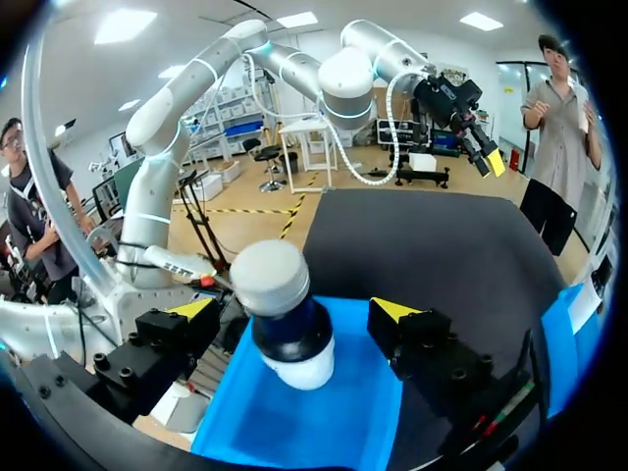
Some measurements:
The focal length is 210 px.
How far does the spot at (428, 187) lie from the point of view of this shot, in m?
2.07

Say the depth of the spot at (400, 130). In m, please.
2.87

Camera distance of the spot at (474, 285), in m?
0.27

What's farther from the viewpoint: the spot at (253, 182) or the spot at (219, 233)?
spot at (253, 182)

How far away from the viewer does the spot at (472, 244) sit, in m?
0.34

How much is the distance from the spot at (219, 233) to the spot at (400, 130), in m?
3.09

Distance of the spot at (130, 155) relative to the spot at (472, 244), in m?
6.05

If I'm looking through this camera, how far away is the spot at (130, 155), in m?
3.64

